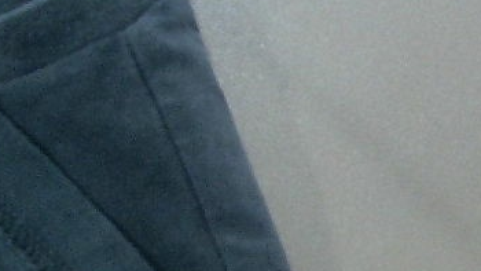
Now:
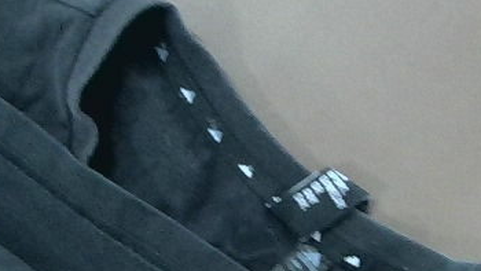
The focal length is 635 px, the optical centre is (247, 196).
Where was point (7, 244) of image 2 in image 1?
out of view
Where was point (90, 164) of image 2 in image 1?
out of view
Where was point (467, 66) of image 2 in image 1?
out of view
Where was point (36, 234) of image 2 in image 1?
out of view
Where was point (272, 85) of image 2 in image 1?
out of view
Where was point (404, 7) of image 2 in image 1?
out of view
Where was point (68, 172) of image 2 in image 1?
out of view
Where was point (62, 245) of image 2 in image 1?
out of view
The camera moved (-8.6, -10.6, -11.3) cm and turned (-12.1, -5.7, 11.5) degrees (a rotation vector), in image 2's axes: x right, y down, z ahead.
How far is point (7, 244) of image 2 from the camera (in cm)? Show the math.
In image 1: out of view, so can't triangulate
Depth by eye ~ 25.3 cm
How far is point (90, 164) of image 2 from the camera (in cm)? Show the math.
In image 1: out of view, so can't triangulate
Depth by eye ~ 26.8 cm
